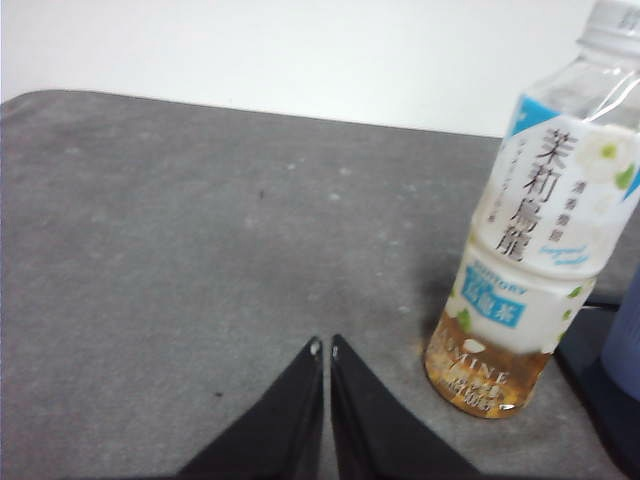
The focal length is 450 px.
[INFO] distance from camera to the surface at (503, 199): 8 inches
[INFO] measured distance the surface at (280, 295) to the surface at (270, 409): 10 inches
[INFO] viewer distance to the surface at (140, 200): 17 inches
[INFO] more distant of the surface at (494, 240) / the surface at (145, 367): the surface at (145, 367)
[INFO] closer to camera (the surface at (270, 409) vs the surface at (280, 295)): the surface at (270, 409)
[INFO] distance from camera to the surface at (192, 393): 10 inches
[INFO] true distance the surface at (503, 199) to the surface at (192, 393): 8 inches
